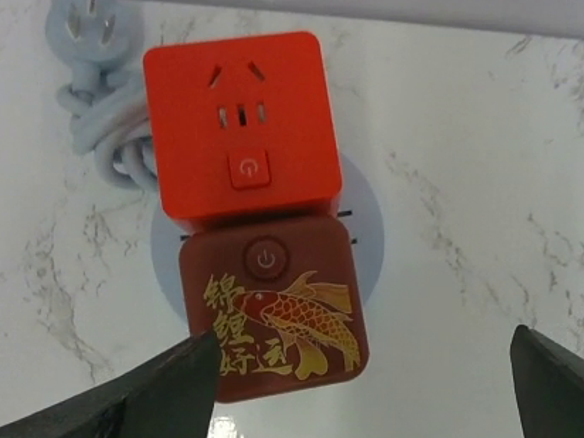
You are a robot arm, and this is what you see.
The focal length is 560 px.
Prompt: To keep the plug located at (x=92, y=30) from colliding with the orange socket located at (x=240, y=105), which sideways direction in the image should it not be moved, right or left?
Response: right

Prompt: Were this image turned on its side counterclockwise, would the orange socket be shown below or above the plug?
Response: above

